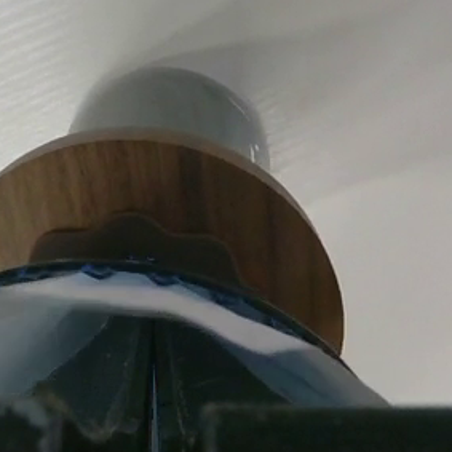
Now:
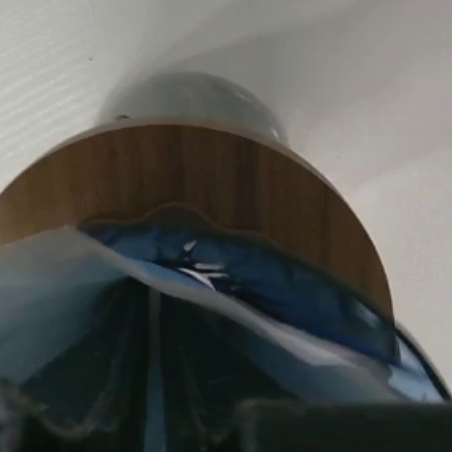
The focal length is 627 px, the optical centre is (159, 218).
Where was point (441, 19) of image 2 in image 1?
out of view
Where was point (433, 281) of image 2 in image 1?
out of view
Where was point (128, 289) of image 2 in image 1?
moved
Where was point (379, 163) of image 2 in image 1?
[420, 111]
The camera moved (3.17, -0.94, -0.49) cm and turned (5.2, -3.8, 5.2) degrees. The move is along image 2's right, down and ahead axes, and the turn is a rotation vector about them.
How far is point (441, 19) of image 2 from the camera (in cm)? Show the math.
Same point in image 1: out of view, so can't triangulate
Estimated depth ~ 24.6 cm
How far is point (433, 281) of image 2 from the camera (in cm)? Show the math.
Same point in image 1: out of view, so can't triangulate
Estimated depth ~ 28.2 cm
